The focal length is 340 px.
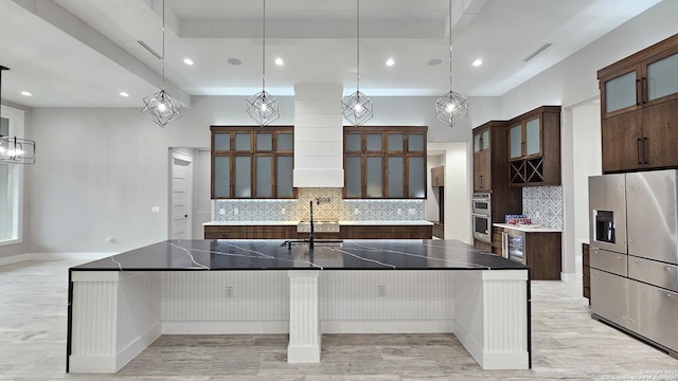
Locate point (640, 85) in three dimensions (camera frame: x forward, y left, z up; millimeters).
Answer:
(3020, -2667, 933)

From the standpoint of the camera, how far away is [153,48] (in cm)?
447

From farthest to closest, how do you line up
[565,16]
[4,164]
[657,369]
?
[4,164], [565,16], [657,369]

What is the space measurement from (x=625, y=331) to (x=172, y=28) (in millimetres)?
5668

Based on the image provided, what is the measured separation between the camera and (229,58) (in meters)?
4.77

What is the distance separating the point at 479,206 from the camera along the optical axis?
20.3 feet

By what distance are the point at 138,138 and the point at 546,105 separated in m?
7.27

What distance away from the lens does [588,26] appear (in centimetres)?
403

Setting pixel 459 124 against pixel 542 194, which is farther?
pixel 459 124

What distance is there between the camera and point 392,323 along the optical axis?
3.11 meters

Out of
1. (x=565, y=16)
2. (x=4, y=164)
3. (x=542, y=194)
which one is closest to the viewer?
(x=565, y=16)

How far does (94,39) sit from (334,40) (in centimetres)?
284

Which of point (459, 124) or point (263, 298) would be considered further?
point (459, 124)

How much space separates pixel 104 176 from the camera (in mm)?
6668

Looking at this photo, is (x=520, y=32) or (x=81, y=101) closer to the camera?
(x=520, y=32)

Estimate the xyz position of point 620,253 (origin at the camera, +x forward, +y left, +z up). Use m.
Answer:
(3.18, -2.62, -0.59)

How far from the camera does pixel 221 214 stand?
6355 mm

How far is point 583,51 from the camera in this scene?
182 inches

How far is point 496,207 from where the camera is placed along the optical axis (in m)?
5.80

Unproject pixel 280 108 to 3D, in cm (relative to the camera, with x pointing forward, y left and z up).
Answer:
(653, 112, 157)

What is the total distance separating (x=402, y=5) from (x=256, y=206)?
4.17m

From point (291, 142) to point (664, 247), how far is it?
4975mm

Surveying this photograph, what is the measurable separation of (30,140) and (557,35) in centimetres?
898
